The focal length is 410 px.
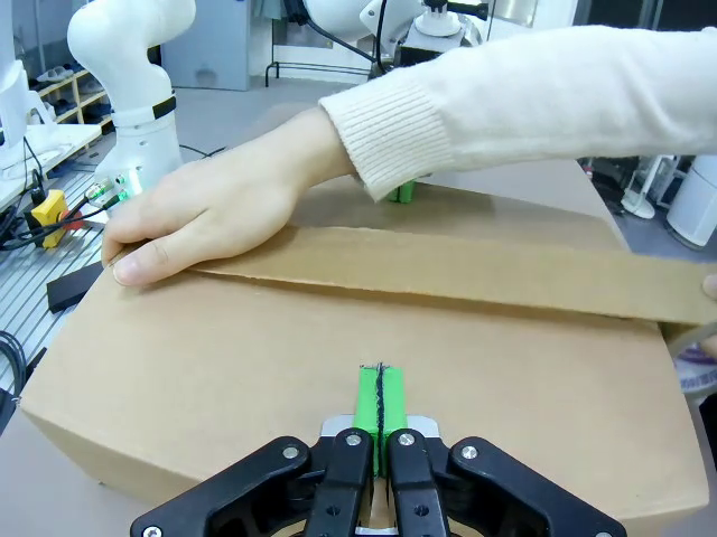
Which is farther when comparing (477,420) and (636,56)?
(636,56)

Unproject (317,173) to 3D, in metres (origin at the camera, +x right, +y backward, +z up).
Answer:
(-0.024, -0.223, 0.059)

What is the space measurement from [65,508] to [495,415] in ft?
0.89

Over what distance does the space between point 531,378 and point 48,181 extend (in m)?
1.00

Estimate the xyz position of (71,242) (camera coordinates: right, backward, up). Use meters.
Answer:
(-0.516, -0.594, 0.066)

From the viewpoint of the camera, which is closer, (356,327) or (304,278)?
(356,327)

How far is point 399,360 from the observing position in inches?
6.98

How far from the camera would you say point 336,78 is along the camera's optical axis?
3645 millimetres

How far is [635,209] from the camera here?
95.45 inches

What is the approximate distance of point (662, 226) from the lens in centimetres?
241.9

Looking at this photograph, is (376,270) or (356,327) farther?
(376,270)

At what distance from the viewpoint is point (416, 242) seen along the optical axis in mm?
233

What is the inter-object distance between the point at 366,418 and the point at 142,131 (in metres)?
0.64

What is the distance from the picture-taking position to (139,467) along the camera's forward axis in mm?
141

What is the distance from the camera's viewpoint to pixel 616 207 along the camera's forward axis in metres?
2.46

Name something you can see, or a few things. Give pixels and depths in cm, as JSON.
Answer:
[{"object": "box", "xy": [281, 382], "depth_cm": 15.8}]

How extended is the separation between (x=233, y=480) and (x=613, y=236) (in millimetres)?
328

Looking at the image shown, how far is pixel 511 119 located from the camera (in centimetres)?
21.5
